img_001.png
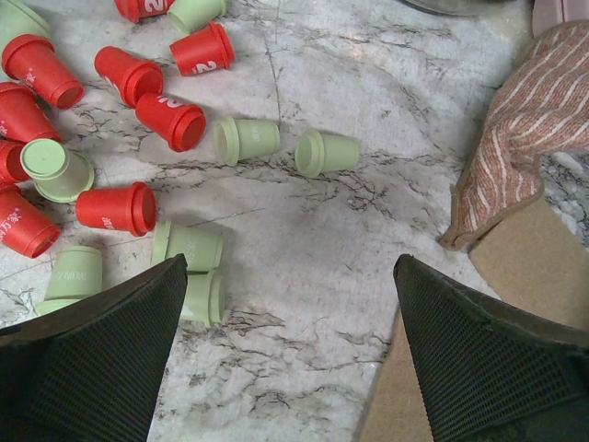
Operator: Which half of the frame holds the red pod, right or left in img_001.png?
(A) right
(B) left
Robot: B
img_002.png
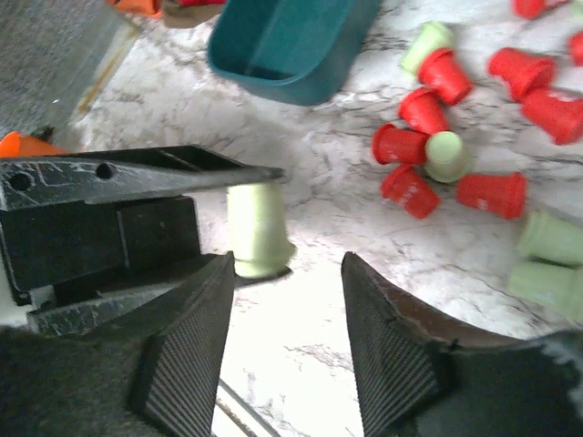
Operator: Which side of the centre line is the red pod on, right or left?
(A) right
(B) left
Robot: A
